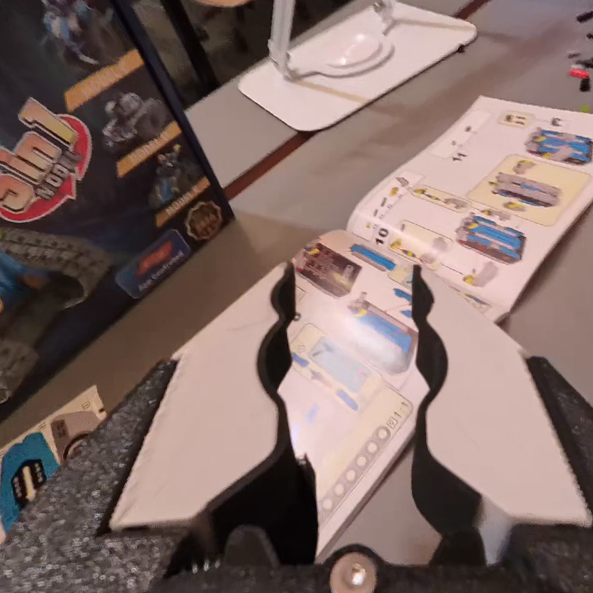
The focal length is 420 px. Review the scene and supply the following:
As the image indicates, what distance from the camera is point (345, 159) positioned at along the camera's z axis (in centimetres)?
35.2

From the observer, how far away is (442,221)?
0.258 metres

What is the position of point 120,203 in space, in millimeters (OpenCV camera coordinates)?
(-103, -55, 276)

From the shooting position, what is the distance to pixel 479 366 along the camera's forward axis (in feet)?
0.278

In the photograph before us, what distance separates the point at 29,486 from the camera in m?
0.256

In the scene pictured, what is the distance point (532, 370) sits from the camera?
0.082 m

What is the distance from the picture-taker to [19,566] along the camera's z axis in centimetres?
6.2

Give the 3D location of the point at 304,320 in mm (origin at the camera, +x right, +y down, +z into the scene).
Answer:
(8, 15, 248)

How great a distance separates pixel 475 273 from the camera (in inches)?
9.12

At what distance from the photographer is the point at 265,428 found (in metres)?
0.077

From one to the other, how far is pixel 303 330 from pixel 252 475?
0.177 m

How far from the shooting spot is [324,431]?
0.688 ft

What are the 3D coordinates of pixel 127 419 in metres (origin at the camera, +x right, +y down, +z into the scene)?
(-0.030, 0.023, 0.083)
